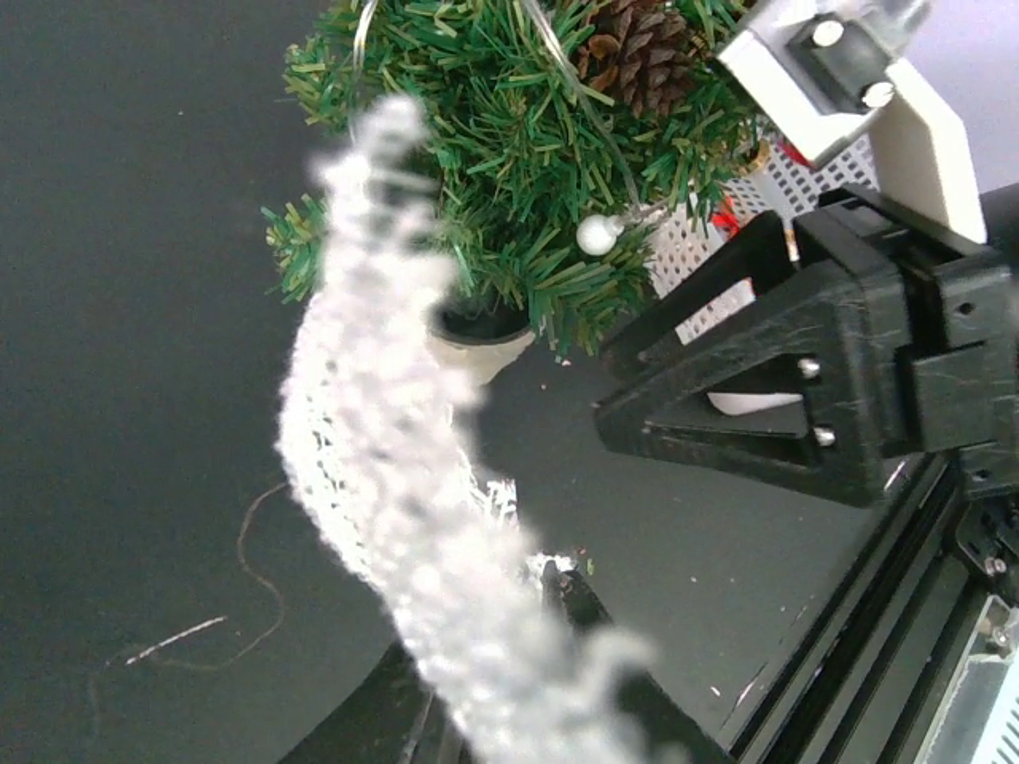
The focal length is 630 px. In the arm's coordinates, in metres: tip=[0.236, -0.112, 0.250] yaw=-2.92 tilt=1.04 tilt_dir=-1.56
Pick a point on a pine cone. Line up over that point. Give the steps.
Pine cone: at (642, 51)
Where the gripper would land: (349, 714)
Gap right in the picture ≈ 0.041 m
Gap up in the picture ≈ 0.170 m
Picture right, in the arm's axes = (cos(yaw), sin(yaw)) = (cos(-2.92), sin(-2.92)) = (-0.976, -0.220)
Picture up, in the arm's axes = (-sin(yaw), cos(yaw)) = (0.220, -0.976)
Move = gap right × picture right + gap up × picture up = 0.041 × (-0.976, -0.220) + 0.170 × (0.220, -0.976) = (-0.003, -0.175) m
Target = tip + move = (0.236, -0.112) + (-0.003, -0.175) = (0.233, -0.287) m
Length of the move = √((-0.003)² + (-0.175)²) = 0.175 m
Lined up already (within 0.02 m)? 0.175 ≥ 0.02, so no
